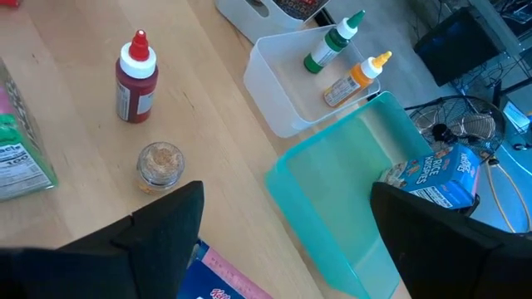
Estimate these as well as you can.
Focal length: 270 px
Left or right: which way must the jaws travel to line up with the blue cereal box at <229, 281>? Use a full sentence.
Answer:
The side of the gripper that the blue cereal box at <229, 281> is on is the left.
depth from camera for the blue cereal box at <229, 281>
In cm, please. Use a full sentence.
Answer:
The estimated depth of the blue cereal box at <229, 281> from the camera is 16 centimeters.
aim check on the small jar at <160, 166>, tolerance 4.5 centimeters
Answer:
no
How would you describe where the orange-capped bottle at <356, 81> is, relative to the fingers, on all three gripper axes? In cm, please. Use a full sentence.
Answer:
Your fingertips get to the orange-capped bottle at <356, 81> if you move the hand 12 centimeters right, 1 centimeter up and 30 centimeters forward.
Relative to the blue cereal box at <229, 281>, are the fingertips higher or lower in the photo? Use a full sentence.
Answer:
The fingertips are higher in the photo.
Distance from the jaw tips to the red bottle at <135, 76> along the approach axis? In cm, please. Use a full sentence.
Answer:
The along-axis distance from the fingertips to the red bottle at <135, 76> works out to 14 centimeters.
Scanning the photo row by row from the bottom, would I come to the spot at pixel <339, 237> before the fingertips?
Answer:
Yes.
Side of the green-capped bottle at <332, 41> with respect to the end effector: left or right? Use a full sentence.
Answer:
Horizontally, the green-capped bottle at <332, 41> is offset from the gripper to the right.
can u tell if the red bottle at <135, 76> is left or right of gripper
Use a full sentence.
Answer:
Relative to the gripper, the red bottle at <135, 76> is on the left.
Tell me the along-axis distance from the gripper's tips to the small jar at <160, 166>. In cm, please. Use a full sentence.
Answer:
Looking down the gripper's axis, the fingertips are behind the small jar at <160, 166> by 12 centimeters.
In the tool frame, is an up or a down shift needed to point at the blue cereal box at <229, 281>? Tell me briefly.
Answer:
You'd move down.
